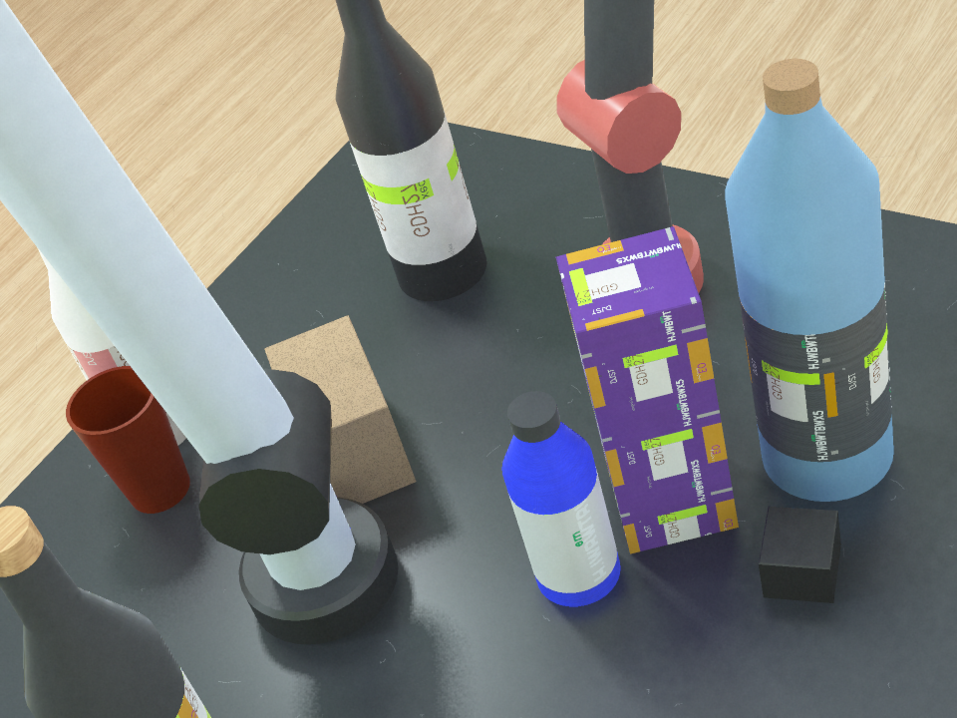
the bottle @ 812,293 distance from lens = 89.1 centimeters.
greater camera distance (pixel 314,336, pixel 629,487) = Pixel 314,336.
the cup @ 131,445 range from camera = 109.0 centimeters.
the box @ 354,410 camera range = 106.3 centimeters.
